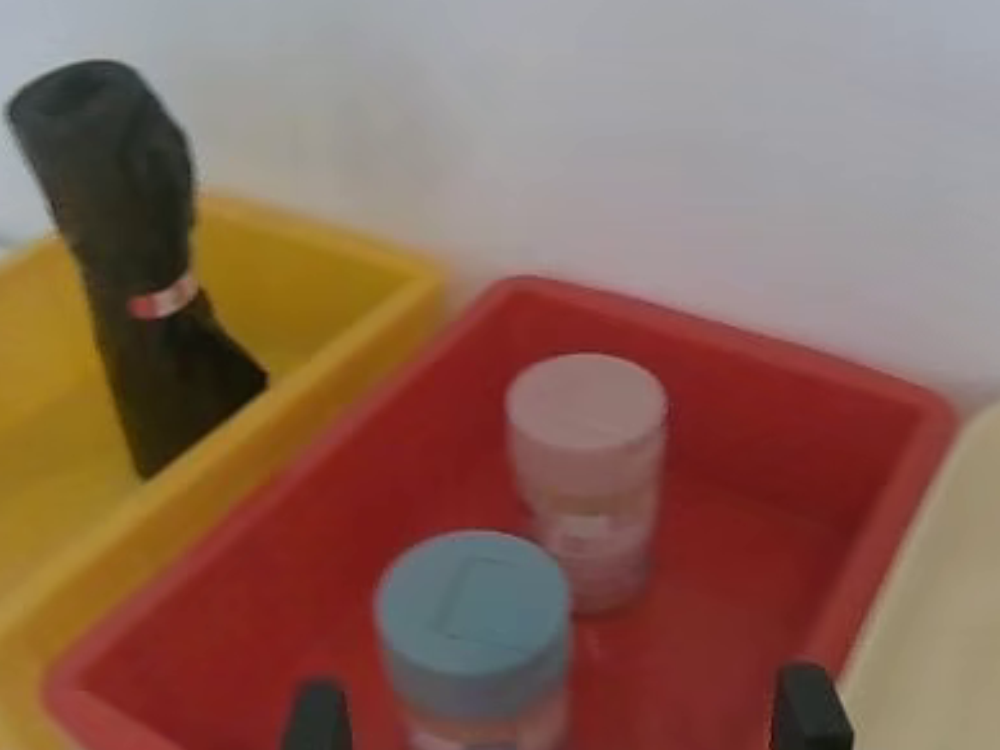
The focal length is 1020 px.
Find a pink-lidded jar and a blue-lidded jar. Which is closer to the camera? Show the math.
Pink-lidded jar: at (582, 409), depth ≈ 31.5 cm
Blue-lidded jar: at (474, 602), depth ≈ 25.6 cm
Compare the depths: 25.6 < 31.5
Closer to the camera: blue-lidded jar
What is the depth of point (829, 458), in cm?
36.4
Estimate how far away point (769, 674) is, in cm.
33.7
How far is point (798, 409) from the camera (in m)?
0.360
